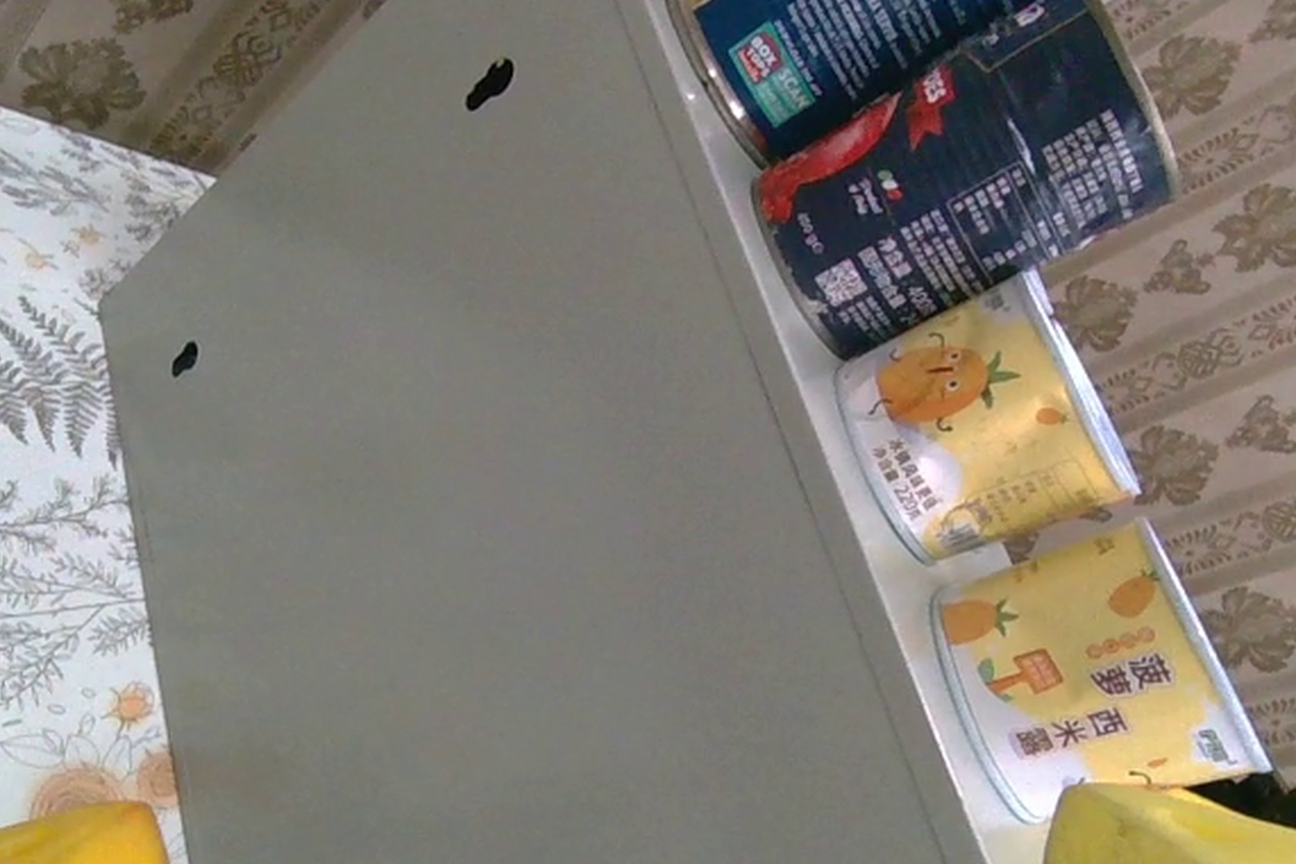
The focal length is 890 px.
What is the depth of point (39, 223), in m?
0.483
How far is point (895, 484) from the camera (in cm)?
26.7
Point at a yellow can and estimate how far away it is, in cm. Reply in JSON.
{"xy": [1083, 670], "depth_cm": 23.8}
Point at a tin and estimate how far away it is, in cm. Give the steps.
Location: (1027, 148)
Edge pixels: (911, 87), (1014, 273)
Span in pixels = √((1014 - 911)² + (273 - 87)²) = 213 px
Physical span ≈ 6.4 cm
Depth = focal length × physical span / span in pixels = 890 × 6.4 / 213 = 26.7 cm
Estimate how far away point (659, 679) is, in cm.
27.1
